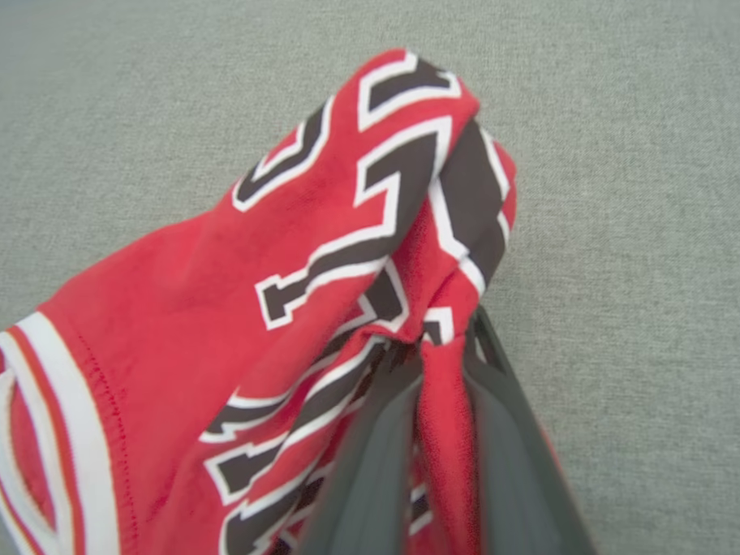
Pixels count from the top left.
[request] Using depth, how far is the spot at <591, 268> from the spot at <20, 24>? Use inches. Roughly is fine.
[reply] About 18 inches
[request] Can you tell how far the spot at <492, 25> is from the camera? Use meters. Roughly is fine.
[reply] About 0.21 meters
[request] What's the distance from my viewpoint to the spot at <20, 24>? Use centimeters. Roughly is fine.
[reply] About 34 centimeters
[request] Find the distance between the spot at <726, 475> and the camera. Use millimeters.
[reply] About 117 millimeters
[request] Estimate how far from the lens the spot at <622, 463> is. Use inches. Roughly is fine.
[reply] About 5 inches
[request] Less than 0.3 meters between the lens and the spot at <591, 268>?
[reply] Yes
